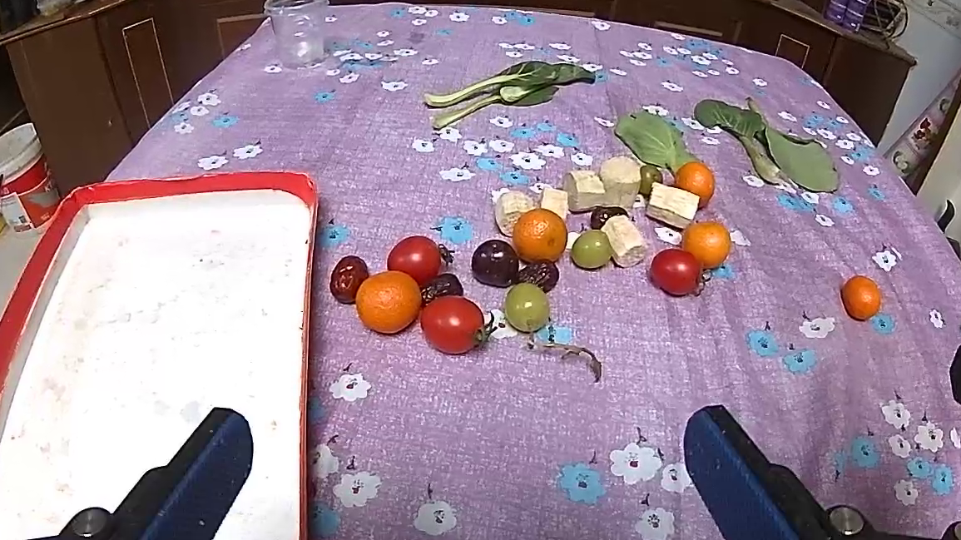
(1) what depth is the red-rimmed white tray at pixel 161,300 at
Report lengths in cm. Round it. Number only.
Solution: 28
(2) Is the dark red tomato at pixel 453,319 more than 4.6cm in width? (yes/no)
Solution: No.
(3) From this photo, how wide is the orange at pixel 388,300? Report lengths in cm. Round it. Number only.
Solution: 4
